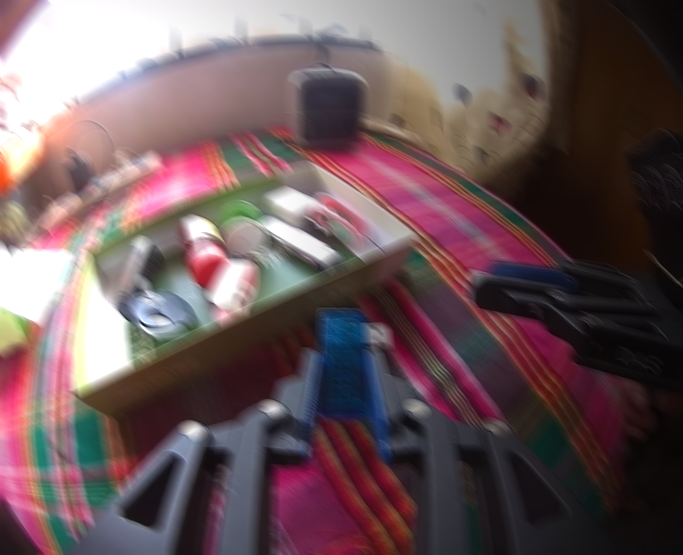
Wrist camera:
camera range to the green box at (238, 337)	5.2 inches
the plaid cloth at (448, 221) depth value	10.2 inches
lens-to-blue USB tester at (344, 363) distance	4.5 inches
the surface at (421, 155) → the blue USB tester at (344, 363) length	16.9 inches
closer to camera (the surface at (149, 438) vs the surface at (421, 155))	The surface at (149, 438)
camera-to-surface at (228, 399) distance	5.1 inches
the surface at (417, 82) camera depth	18.1 inches
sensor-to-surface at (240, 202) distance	9.0 inches
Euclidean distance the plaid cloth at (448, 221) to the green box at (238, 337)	9.2 inches
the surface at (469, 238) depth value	9.6 inches
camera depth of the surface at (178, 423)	4.5 inches
